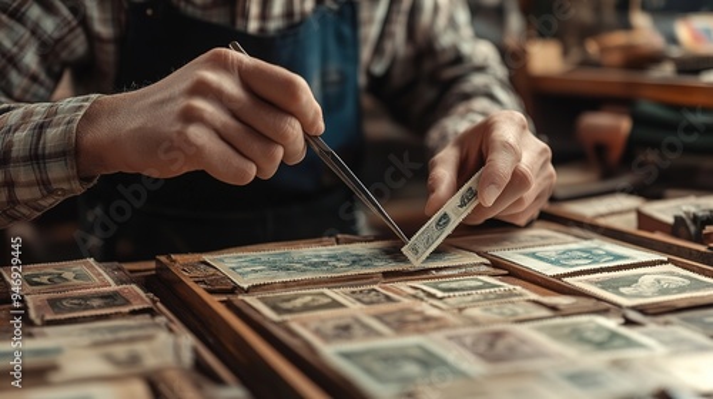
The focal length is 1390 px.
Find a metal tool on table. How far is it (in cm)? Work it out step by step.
Position in the image: (344, 171)
Edge pixels: (230, 43), (405, 241)
Size in the image = √((405 - 230)² + (241 - 43)²) = 264 px
Real size ≈ 13.7 cm
Distance from the camera = focal length · real size / size in the image = 1390 · 13.7 / 264 = 72.1 cm
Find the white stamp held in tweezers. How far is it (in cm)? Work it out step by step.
Position in the image: (442, 223)
Edge pixels: (409, 260), (481, 170)
Size in the image = √((481 - 409)² + (260 - 170)²) = 115 px
Real size ≈ 6.0 cm
Distance from the camera = focal length · real size / size in the image = 1390 · 6.0 / 115 = 72.5 cm
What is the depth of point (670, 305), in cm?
64.3
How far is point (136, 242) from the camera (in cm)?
94.7
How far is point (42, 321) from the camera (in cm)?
62.0
